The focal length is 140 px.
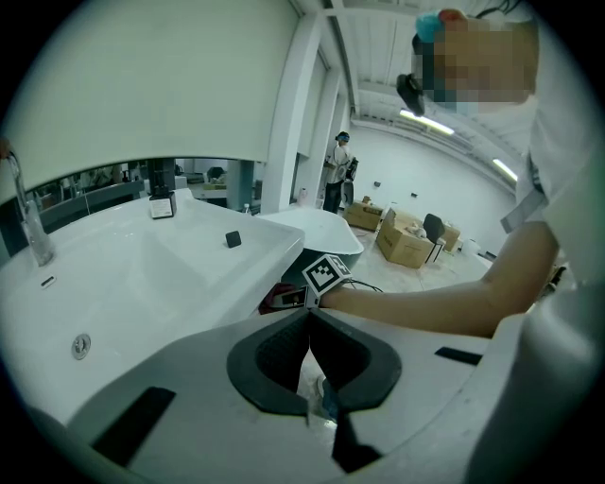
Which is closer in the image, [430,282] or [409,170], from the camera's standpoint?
[430,282]

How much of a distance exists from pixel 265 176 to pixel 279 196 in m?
0.213

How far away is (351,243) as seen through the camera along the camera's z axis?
34.40 inches

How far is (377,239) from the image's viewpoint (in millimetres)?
2415

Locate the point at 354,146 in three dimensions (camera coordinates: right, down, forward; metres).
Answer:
(1.196, -2.359, 3.102)

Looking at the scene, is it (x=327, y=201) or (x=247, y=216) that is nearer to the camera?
(x=247, y=216)

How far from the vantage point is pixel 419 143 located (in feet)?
8.553

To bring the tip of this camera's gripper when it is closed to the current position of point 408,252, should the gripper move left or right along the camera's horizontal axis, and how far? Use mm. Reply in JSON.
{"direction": "right", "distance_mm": 1463}

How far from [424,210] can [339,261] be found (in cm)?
443.2

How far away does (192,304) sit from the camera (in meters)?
0.145

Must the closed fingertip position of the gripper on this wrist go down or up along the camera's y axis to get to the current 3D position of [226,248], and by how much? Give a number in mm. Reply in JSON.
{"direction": "up", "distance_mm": 38}

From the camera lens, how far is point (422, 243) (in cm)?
169.4

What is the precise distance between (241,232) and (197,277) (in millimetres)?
163

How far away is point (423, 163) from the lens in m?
2.781

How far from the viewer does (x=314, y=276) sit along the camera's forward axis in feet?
0.933

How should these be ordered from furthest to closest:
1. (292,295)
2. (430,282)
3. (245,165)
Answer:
(430,282) → (245,165) → (292,295)

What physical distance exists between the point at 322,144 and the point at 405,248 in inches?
72.36

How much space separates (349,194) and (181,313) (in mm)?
2429

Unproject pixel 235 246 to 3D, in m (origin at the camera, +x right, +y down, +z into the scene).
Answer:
(-0.144, 0.012, 0.276)

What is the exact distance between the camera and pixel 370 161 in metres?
3.161

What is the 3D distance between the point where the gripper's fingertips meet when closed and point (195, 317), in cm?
12.0

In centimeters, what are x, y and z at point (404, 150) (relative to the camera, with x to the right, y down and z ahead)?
(244.4, -223.8, 281.3)

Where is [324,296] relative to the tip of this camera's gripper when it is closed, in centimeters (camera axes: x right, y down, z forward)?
(2.9, 5.7, 16.0)

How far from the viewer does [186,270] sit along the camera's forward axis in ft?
0.625

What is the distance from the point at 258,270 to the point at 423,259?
7.967 ft

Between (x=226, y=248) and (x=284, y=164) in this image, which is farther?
(x=284, y=164)

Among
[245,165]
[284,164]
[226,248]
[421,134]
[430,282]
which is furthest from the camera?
[421,134]
